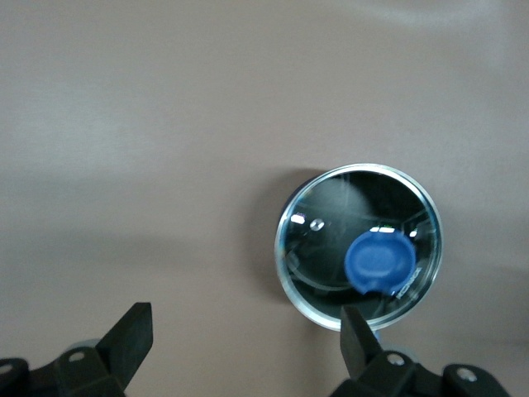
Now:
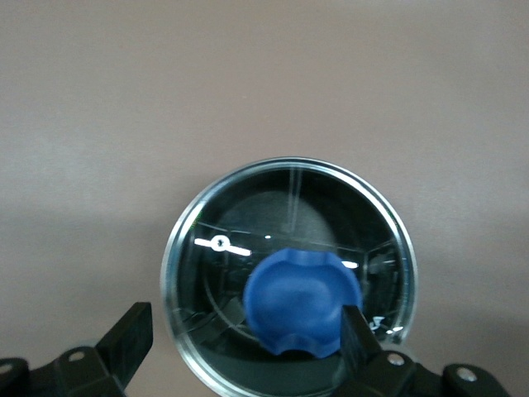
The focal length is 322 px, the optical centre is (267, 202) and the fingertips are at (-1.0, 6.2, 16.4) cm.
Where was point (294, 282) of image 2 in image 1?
[374, 250]
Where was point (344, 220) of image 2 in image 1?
[384, 199]
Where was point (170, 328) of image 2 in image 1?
[283, 276]
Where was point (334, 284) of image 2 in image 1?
[398, 250]
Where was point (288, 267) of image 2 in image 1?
[370, 241]
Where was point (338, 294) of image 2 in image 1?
[401, 256]
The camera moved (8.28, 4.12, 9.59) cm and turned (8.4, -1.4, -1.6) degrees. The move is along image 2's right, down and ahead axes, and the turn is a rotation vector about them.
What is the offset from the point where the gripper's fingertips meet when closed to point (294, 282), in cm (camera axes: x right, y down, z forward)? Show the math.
Same point in image 1: (374, 250)
Lens distortion: small
Without the rotation = (374, 250) rotated by (-8.4, 1.4, 1.6) degrees = (385, 304)
Disparity in x = 385 - 294 = 91 px
Pixels from centre = 385 - 267 = 118 px
Depth = (focal length * move right - pixels from centre * move ahead) / disparity = (322 * 8.28 - 118 * 9.59) / 91 = (2666.16 - 1131.62) / 91 = 1534.54 / 91 = 16.9 cm
Right of the camera = (x - centre x) * depth / focal length = (294 - 267) * 16.9 / 322 = 1.4 cm
Down from the camera = (y - centre y) * depth / focal length = (282 - 202) * 16.9 / 322 = 4.2 cm
Offset = (right, down, depth) - fingertips = (1.4, 4.2, 16.9) - (-1.0, 6.2, 16.4) = (2.4, -2.0, 0.5) cm
Would the fingertips close on that exact spot? no
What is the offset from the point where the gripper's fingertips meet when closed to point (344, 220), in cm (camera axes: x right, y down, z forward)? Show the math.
Same point in image 1: (384, 199)
Lens distortion: small
Without the rotation = (384, 199) rotated by (-8.4, 1.4, 1.6) degrees = (394, 250)
Disparity in x = 394 - 344 = 50 px
Pixels from centre = 394 - 267 = 127 px
Depth = (focal length * move right - pixels from centre * move ahead) / disparity = (322 * 8.28 - 127 * 9.59) / 50 = (2666.16 - 1217.93) / 50 = 1448.23 / 50 = 29.0 cm
Right of the camera = (x - centre x) * depth / focal length = (344 - 267) * 29.0 / 322 = 6.9 cm
Down from the camera = (y - centre y) * depth / focal length = (220 - 202) * 29.0 / 322 = 1.6 cm
Offset = (right, down, depth) - fingertips = (6.9, 1.6, 29.0) - (-1.0, 6.2, 16.4) = (7.9, -4.6, 12.6) cm
Would the fingertips close on that exact spot? no
